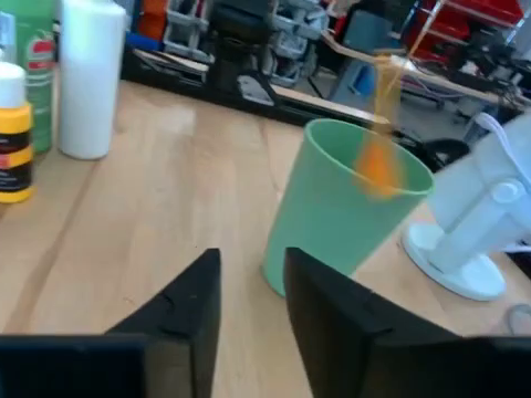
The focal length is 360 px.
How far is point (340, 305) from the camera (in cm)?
6.9
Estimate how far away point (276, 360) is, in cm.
23.4
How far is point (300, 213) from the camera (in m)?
0.235
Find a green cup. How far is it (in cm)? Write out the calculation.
Pixel: (333, 221)
Edges: (284, 198), (389, 233)
Span in the image = sqrt((389 - 284)**2 + (233 - 198)**2) = 111 px
Physical span ~ 6.9 cm
Distance = focal length * physical span / span in the image = 360 * 6.9 / 111 = 22.4 cm
